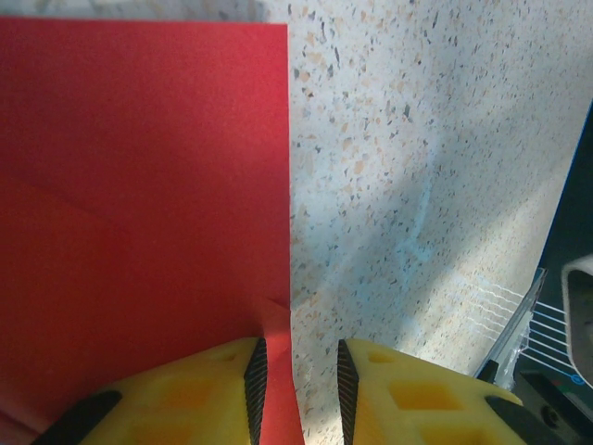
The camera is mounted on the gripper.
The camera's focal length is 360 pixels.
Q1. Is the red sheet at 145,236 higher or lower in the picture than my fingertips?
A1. higher

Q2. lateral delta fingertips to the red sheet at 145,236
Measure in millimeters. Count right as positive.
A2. -27

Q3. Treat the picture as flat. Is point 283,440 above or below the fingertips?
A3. below

